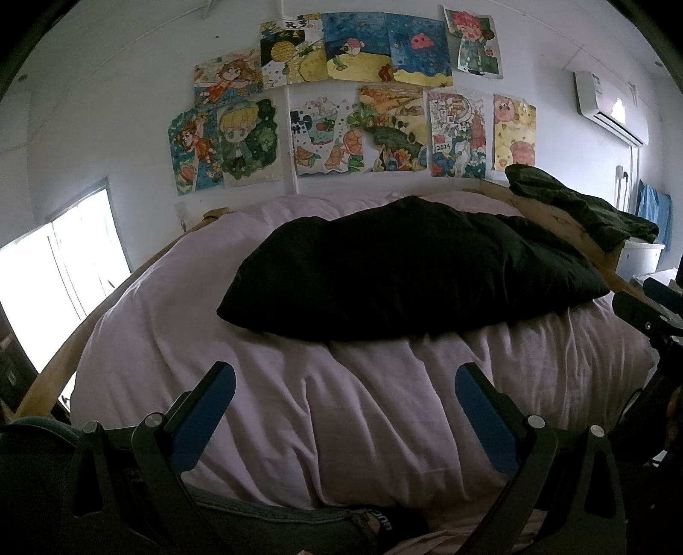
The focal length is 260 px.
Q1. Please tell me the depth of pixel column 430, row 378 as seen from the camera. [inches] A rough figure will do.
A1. ~10 in

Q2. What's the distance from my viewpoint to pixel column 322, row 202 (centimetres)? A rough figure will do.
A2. ~82 cm

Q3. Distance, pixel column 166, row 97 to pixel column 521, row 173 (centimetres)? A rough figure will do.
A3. ~142 cm

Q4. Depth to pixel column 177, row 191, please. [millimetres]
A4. ~927 mm

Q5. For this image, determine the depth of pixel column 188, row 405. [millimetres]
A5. ~73 mm

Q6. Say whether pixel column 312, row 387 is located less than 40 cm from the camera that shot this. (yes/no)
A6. yes

